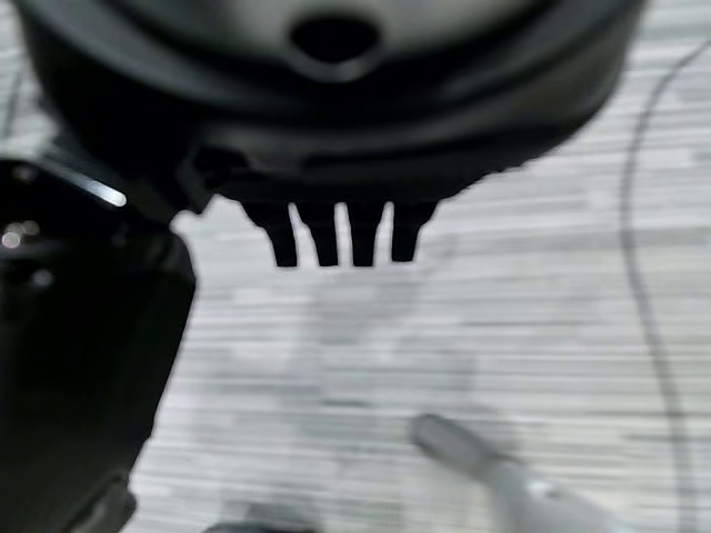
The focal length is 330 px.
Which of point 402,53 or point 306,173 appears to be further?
point 306,173

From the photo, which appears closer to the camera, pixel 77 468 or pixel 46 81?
pixel 46 81

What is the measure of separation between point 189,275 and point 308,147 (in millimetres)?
57

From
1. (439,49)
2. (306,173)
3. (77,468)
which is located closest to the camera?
(439,49)

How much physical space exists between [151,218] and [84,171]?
0.58 inches

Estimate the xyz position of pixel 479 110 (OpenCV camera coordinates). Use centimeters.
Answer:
(1.9, -2.5, 5.0)

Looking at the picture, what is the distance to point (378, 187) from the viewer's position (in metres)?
0.07

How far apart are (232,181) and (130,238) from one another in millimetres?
27

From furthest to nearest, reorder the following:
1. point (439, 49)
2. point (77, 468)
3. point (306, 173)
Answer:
point (77, 468) > point (306, 173) > point (439, 49)

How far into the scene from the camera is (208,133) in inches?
2.30

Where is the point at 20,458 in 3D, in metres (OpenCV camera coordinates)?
(-0.077, 0.042, 0.076)

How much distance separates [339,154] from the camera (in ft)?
0.20

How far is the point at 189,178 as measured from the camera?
70 millimetres

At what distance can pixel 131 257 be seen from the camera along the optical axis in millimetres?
78

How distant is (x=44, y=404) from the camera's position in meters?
0.08

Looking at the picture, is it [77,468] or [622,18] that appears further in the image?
[77,468]

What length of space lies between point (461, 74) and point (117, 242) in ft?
0.25

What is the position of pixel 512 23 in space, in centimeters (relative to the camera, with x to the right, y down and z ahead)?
(2.2, -3.6, 4.7)

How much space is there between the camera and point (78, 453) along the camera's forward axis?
8.8 cm

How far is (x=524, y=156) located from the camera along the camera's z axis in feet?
0.20

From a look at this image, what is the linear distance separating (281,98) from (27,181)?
5.6 cm

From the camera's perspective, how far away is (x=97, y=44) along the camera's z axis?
0.158 feet

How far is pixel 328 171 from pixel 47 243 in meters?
0.06
